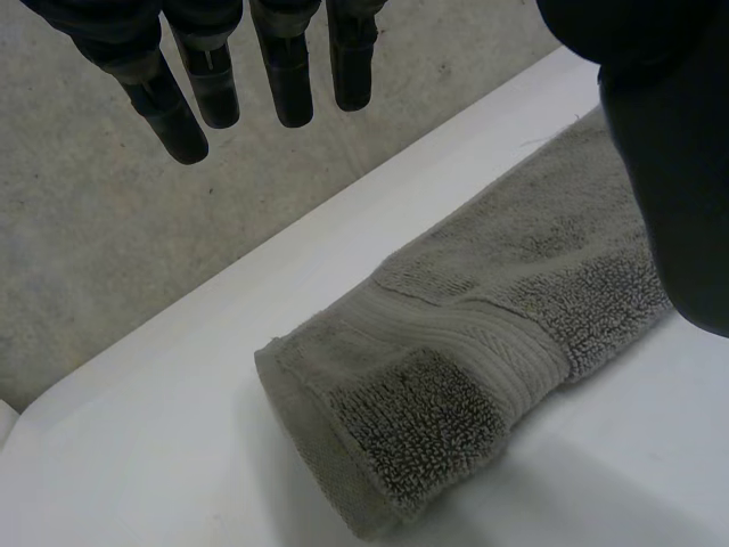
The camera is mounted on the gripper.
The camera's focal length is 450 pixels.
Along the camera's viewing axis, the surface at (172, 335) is 20 in out.
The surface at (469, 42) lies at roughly 29 in from the camera.
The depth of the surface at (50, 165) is 21 in.
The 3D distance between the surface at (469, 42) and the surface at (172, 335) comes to 25 in.
